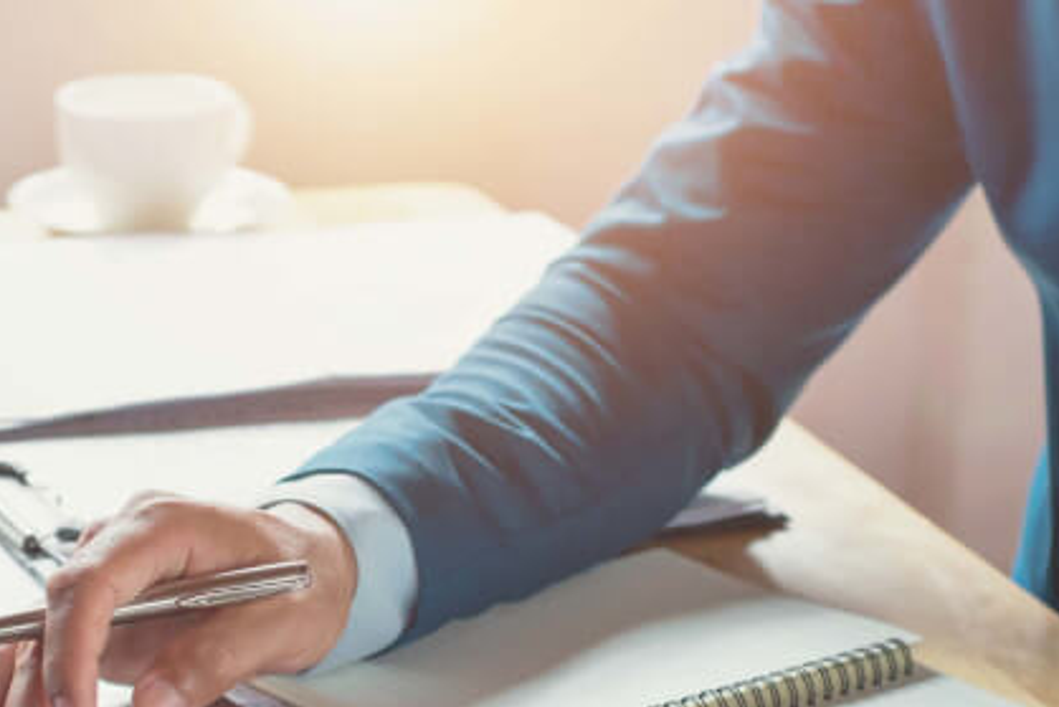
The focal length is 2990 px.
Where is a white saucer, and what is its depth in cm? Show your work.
Location: (209, 216)
Edges: (6, 203), (292, 203)
Apparent span = 292 - 6 = 286 px
Physical span ≈ 14.7 cm
Distance = focal length * physical span / apparent span = 2990 * 14.7 / 286 = 153.7 cm
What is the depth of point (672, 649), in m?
1.003
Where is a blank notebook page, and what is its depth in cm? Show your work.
Location: (571, 662)
Edges: (272, 693), (900, 632)
Apparent span = sqrt((900 - 272)^2 + (693 - 632)^2) = 631 px
Physical span ≈ 21.0 cm
Distance = focal length * physical span / apparent span = 2990 * 21.0 / 631 = 99.5 cm
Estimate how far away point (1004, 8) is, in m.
1.108
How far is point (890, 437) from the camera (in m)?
2.064
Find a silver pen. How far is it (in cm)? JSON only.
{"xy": [145, 601], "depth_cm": 92.4}
